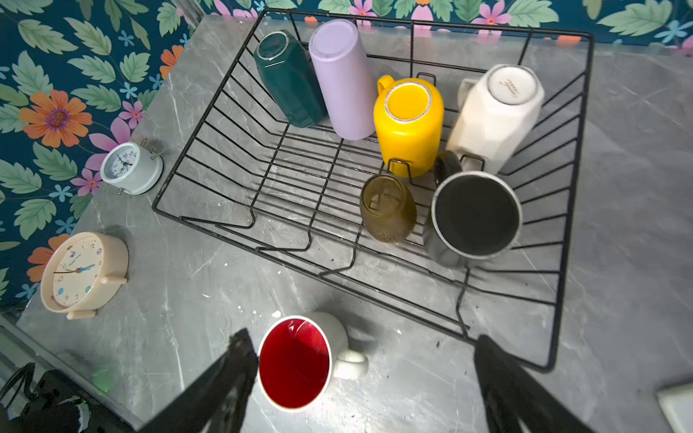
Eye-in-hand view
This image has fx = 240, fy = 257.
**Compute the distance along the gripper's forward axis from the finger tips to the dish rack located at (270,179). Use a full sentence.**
For the fingertips to be even with the dish rack located at (270,179), the arm must advance 33.6 cm.

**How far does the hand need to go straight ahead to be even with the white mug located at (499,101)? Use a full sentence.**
Along the gripper's pointing direction, the white mug located at (499,101) lies ahead of the fingertips by 18.9 cm.

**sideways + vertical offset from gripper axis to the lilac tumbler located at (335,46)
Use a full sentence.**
The alignment correction needed for the lilac tumbler located at (335,46) in the gripper's frame is 2.7 cm left and 11.8 cm up.

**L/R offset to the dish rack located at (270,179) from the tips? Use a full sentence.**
Measured sideways from the fingers, the position of the dish rack located at (270,179) is 15.4 cm left.

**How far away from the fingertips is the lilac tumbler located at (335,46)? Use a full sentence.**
From the end effector fingertips to the lilac tumbler located at (335,46) it is 28.8 cm.

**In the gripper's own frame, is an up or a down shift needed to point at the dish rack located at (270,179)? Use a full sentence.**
To aim directly at the dish rack located at (270,179), the end effector must shift, in its own frame, down.

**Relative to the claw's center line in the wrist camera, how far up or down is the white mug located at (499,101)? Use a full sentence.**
In the gripper's own frame, the white mug located at (499,101)'s up/down displacement from the approach line is 6.8 cm up.

